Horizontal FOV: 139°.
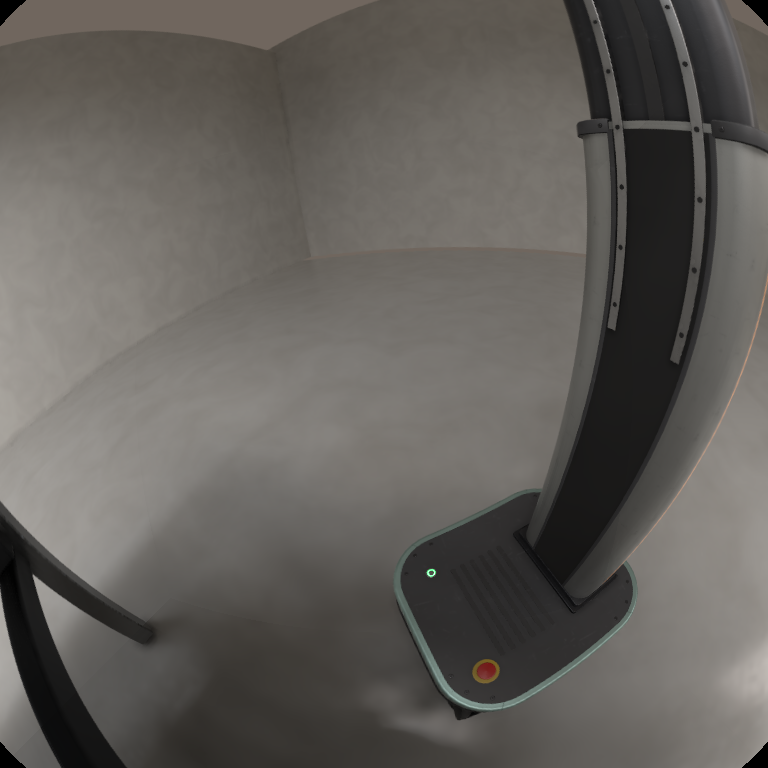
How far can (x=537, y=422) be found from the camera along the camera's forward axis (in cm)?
122.6

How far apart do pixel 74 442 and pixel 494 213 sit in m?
5.976

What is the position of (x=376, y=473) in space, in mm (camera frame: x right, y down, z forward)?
(-28, 331, 1139)

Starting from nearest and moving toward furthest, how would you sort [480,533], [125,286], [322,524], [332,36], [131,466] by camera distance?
[480,533], [322,524], [131,466], [125,286], [332,36]

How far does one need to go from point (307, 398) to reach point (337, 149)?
17.935 feet

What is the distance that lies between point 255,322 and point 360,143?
4133 mm

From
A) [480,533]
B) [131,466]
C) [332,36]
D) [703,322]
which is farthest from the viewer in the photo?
[332,36]

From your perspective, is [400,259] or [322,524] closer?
[322,524]

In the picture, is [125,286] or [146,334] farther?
[146,334]

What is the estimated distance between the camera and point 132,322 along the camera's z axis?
126.81 inches

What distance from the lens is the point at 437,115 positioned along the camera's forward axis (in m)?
3.779

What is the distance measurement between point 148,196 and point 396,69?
442.5cm

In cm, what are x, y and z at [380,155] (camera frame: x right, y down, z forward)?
(-6.2, -401.5, 456.0)

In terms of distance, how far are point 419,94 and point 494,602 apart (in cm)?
607.6

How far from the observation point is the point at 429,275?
345.5 centimetres

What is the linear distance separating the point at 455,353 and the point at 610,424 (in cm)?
153.8

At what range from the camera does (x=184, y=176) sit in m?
3.336

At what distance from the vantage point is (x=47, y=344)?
214.7 centimetres

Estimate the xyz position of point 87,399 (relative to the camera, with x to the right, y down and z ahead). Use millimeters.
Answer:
(-2961, 155, 2174)

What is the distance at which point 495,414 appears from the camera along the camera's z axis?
1316mm

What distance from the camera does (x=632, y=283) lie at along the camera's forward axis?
0.229 meters

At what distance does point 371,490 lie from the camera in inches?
42.25

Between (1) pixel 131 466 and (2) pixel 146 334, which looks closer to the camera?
(1) pixel 131 466
